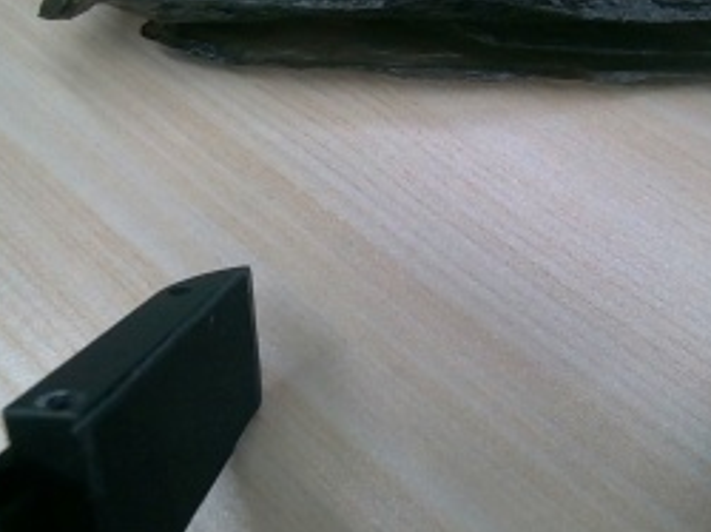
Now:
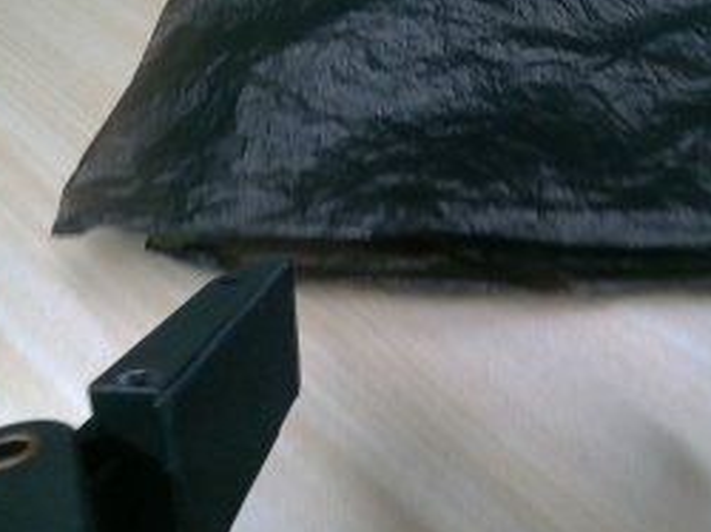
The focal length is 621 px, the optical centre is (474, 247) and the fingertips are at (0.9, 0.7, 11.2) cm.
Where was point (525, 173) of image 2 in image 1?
out of view
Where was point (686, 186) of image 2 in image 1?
out of view
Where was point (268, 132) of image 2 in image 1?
out of view
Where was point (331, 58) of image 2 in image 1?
out of view
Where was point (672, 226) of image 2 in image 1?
[696, 3]
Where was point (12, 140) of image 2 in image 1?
out of view
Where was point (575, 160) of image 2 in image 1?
out of view
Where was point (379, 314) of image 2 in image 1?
[390, 105]
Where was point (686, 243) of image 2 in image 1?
out of view
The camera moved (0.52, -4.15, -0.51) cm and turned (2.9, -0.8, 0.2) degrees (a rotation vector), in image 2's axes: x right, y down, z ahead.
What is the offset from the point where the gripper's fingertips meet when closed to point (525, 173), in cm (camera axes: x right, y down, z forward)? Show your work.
Match in image 1: out of view, so can't triangulate
Estimated depth ≈ 15.0 cm
Right of the camera = (x − centre x) × depth ÷ focal length = (525 − 474) × 15.0 ÷ 621 = 1.2 cm
Down from the camera = (y − centre y) × depth ÷ focal length = (173 − 247) × 15.0 ÷ 621 = -1.8 cm
From the fingertips = (right, down, depth) − fingertips = (1.2, -1.8, 15.0) − (0.9, 0.7, 11.2) = (0.3, -2.5, 3.8) cm
If I closed now, would that point be between the fingertips? no
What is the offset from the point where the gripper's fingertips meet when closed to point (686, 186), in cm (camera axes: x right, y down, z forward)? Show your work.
Match in image 1: out of view, so can't triangulate
Estimated depth ≈ 14.9 cm
Right of the camera = (x − centre x) × depth ÷ focal length = (686 − 474) × 14.9 ÷ 621 = 5.1 cm
Down from the camera = (y − centre y) × depth ÷ focal length = (186 − 247) × 14.9 ÷ 621 = -1.5 cm
From the fingertips = (right, down, depth) − fingertips = (5.1, -1.5, 14.9) − (0.9, 0.7, 11.2) = (4.2, -2.2, 3.7) cm
If I closed now, would that point be between the fingertips? no
